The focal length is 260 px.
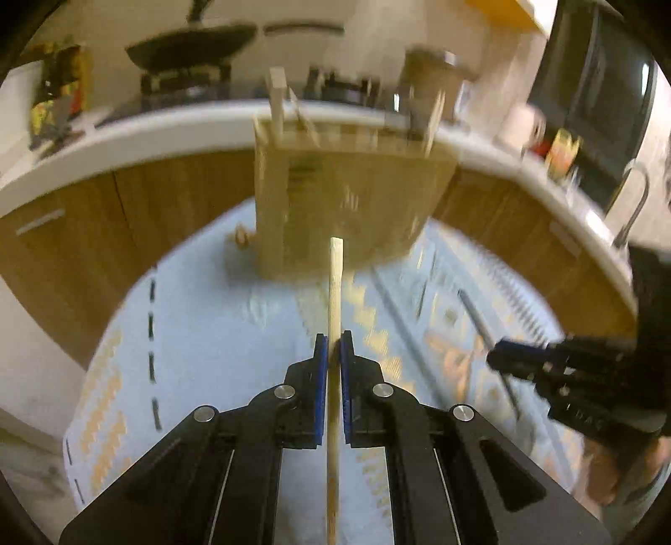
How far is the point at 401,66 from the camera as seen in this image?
78.9cm

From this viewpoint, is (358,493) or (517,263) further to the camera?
(517,263)

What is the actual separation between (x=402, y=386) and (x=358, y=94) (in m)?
0.653

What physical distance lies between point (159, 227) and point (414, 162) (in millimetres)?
386

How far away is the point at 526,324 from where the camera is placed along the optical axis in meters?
0.283

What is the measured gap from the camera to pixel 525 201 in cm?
67.4

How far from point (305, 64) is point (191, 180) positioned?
716 millimetres

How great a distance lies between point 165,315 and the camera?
0.646 ft

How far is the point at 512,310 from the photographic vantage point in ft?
0.966

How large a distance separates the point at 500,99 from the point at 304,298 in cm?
137.8

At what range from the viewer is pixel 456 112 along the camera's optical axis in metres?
0.652

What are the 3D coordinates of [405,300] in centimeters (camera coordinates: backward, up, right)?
(-26.8, -2.4, 7.4)

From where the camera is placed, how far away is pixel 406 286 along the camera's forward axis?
0.919ft

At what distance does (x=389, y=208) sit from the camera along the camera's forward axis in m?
0.215

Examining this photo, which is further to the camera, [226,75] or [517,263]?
[517,263]

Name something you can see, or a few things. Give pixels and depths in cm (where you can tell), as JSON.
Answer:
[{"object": "white kitchen counter", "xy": [126, 130]}, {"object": "dark pan", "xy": [193, 46]}, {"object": "thin wooden stick", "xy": [334, 294]}, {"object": "wooden holder box", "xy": [348, 201], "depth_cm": 19.3}]

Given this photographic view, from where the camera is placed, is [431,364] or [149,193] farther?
[149,193]

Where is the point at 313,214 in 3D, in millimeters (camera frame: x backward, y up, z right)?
(-192, 48, -17)
